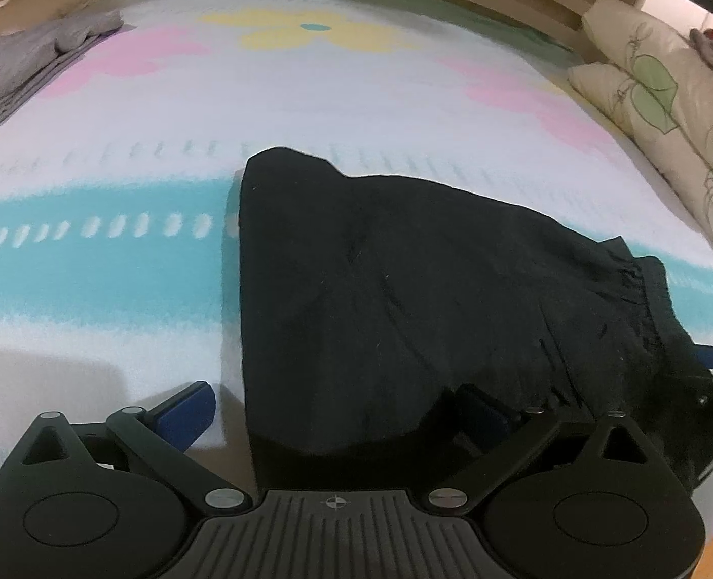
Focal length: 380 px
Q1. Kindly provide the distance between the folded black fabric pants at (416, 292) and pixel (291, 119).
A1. Around 0.20 metres.

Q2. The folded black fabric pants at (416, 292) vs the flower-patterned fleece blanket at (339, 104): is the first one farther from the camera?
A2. No.

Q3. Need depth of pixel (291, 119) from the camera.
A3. Around 0.29 metres.

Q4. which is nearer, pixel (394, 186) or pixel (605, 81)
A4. Pixel (394, 186).

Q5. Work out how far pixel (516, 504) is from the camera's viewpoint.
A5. Around 0.06 metres.

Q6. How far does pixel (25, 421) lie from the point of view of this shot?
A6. Around 0.11 metres.

